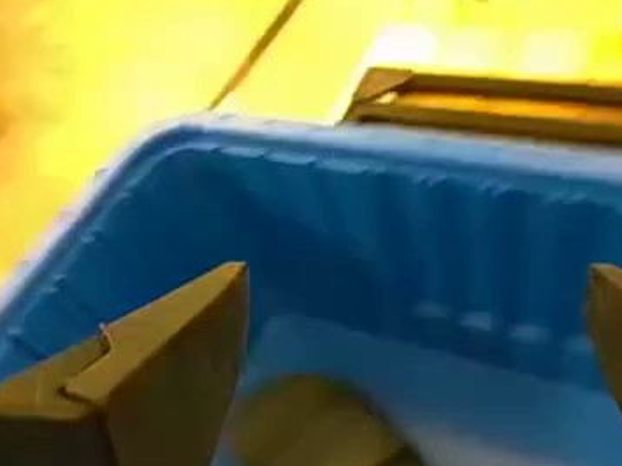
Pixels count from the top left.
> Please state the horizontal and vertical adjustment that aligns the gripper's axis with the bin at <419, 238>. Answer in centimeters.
1.9 cm right; 8.1 cm down
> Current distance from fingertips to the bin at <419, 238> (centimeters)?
21.4 cm
